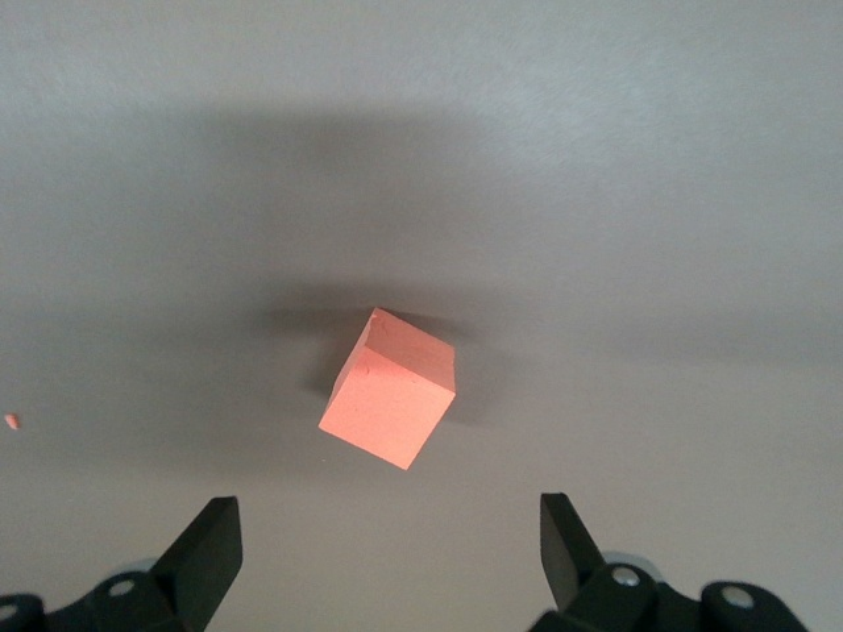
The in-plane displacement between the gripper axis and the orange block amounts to 0.8 centimeters to the left and 0.4 centimeters up.
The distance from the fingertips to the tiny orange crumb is 36.6 centimeters.
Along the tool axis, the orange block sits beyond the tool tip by 12.4 centimeters.
